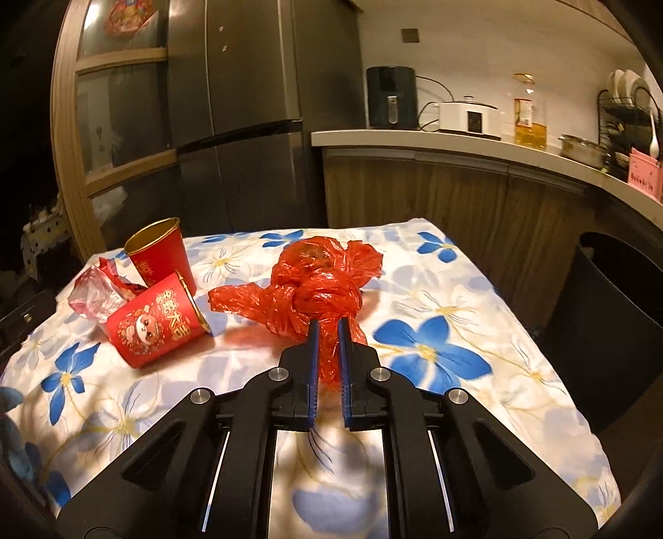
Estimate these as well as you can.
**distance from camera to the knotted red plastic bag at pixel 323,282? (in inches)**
5.9 in

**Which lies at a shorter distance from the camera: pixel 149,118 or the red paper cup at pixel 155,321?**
the red paper cup at pixel 155,321

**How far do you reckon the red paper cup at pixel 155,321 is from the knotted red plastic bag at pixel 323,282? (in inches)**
5.3 in

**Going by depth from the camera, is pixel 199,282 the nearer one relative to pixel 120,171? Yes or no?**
yes

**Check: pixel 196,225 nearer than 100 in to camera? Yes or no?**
yes

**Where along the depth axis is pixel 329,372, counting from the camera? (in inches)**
5.1 in

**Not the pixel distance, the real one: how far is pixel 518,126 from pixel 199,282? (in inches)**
46.3 in

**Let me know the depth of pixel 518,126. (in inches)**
27.2 in

